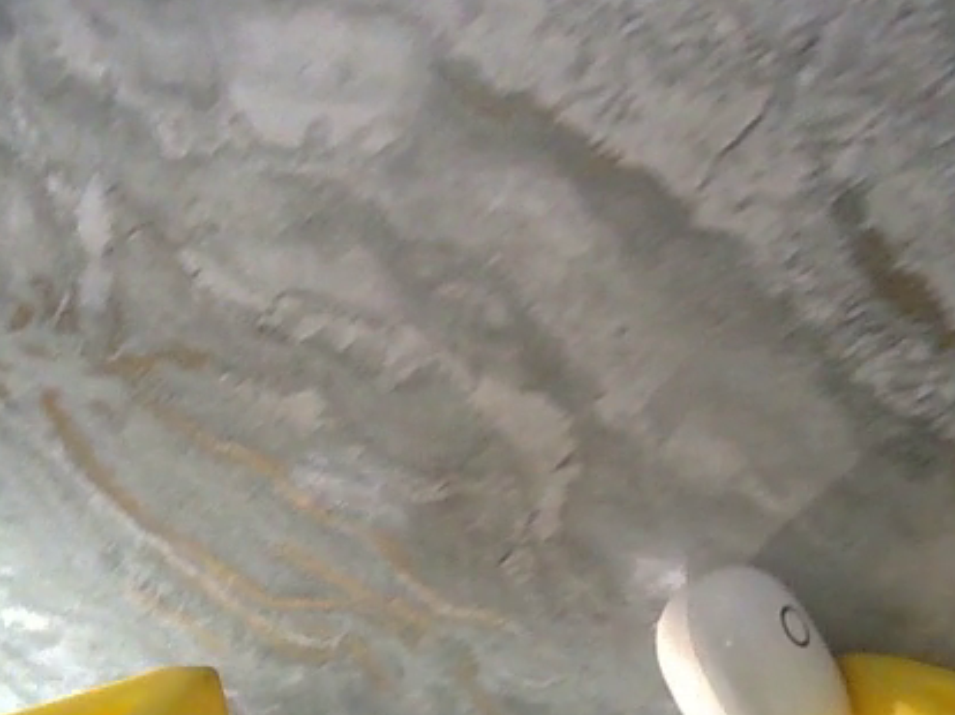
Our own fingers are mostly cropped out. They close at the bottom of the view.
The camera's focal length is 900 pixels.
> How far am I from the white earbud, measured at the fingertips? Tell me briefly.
Around 2.4 centimeters, I'd say.
